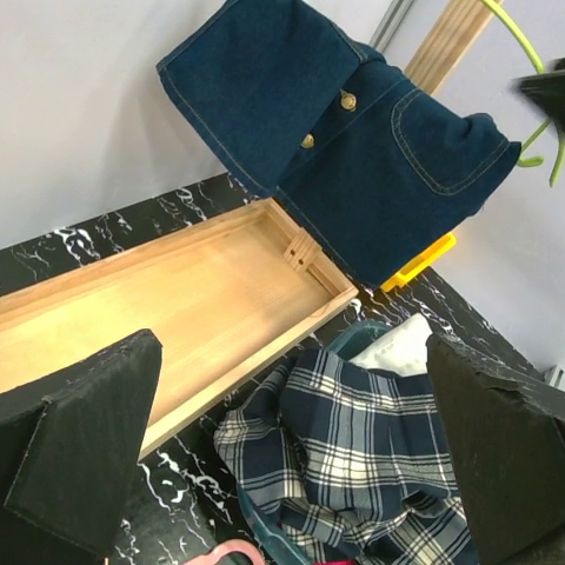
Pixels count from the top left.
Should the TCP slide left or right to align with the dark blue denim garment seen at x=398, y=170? Right.
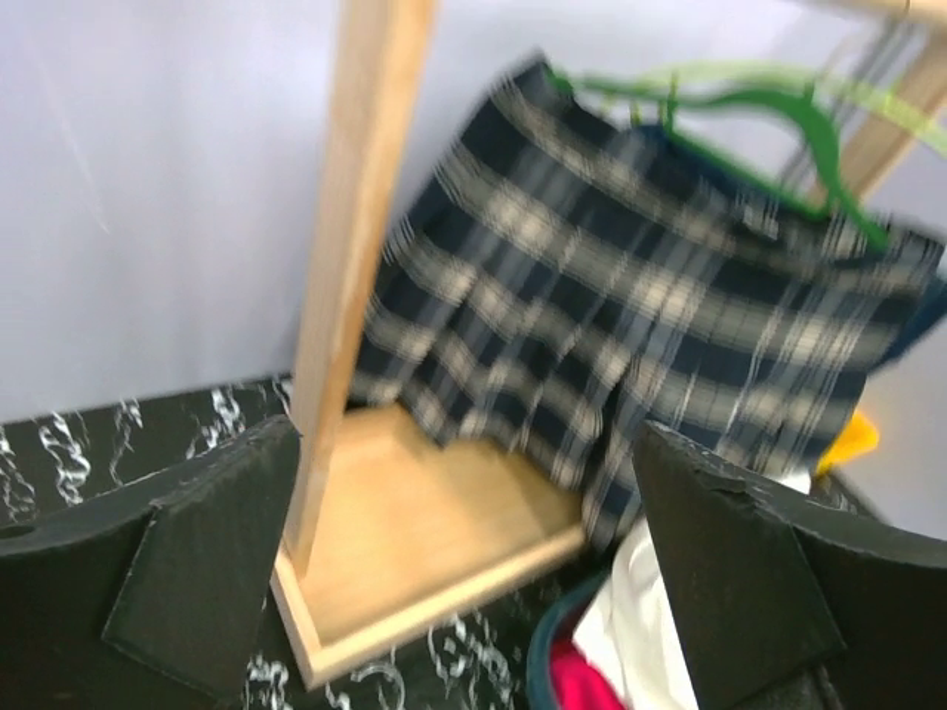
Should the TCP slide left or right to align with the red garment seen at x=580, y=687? Right.
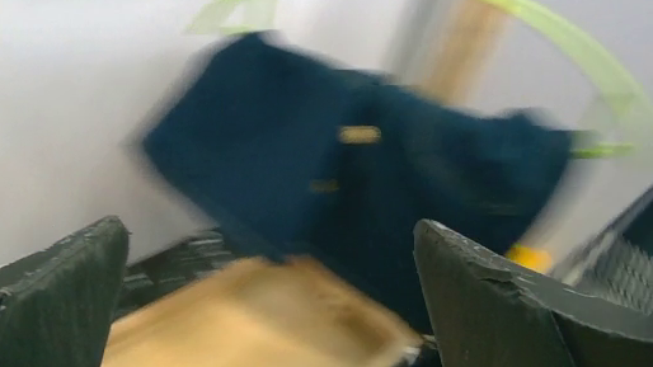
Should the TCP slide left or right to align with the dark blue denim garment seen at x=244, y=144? Left.
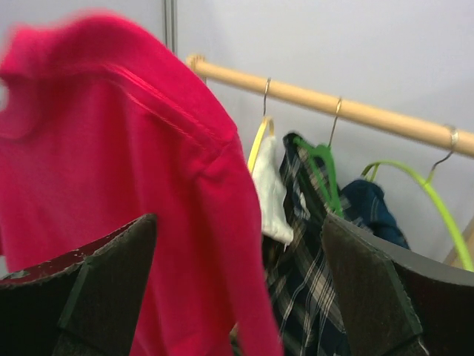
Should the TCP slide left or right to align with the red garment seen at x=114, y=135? Left.
